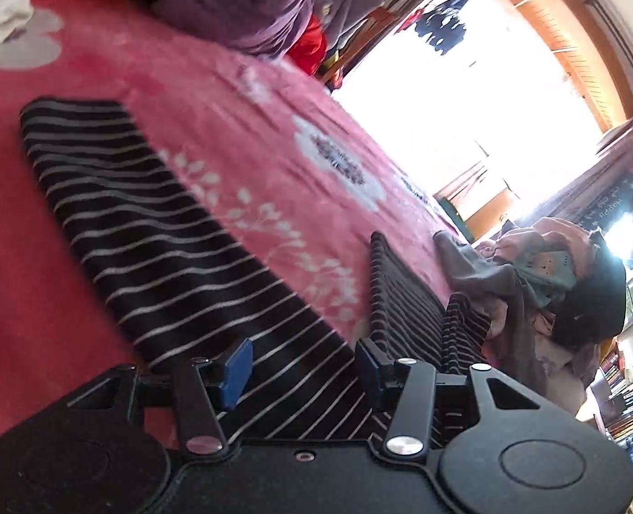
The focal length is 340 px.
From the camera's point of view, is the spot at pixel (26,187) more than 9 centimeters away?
yep
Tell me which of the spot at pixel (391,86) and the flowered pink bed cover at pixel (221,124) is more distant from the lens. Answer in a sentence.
Between the flowered pink bed cover at pixel (221,124) and the spot at pixel (391,86), the one that lies farther from the camera is the spot at pixel (391,86).
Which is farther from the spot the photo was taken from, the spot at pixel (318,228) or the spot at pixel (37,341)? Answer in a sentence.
From the camera's viewpoint, the farther of the spot at pixel (318,228) and the spot at pixel (37,341) is the spot at pixel (318,228).
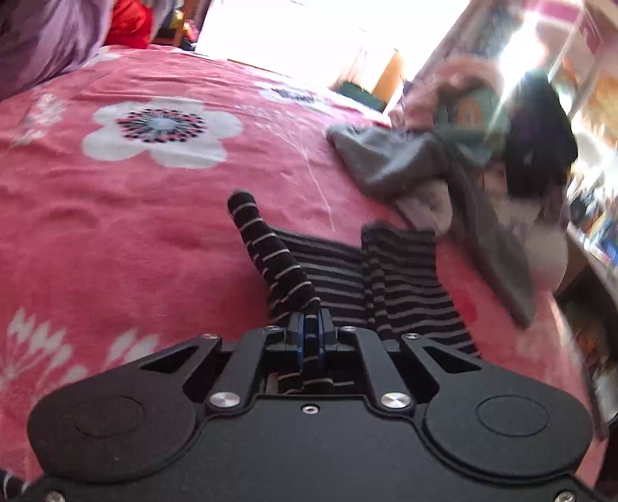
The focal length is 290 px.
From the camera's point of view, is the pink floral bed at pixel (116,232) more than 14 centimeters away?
yep
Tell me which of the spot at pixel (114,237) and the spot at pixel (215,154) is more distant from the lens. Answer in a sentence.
Between the spot at pixel (215,154) and the spot at pixel (114,237), the one that lies farther from the camera is the spot at pixel (215,154).
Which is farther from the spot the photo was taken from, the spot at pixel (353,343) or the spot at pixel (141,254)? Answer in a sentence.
From the camera's viewpoint, the farther of the spot at pixel (353,343) and the spot at pixel (141,254) is the spot at pixel (141,254).
